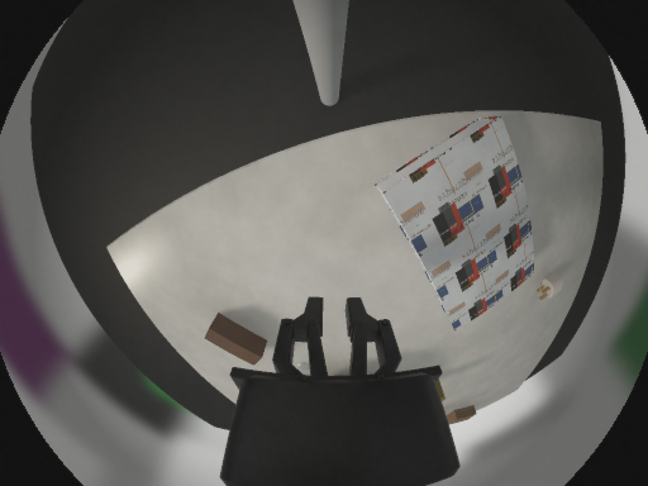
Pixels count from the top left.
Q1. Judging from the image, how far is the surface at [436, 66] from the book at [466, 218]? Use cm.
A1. 121.4 centimeters.

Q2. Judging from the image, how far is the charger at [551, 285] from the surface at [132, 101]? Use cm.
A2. 207.8 centimeters.

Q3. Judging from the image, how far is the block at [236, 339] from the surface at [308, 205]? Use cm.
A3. 17.3 centimeters.

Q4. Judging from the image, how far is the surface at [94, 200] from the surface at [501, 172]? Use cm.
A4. 253.6 centimeters.

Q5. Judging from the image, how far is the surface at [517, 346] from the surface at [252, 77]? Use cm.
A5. 142.1 centimeters.

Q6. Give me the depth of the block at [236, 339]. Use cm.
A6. 21.4 centimeters.

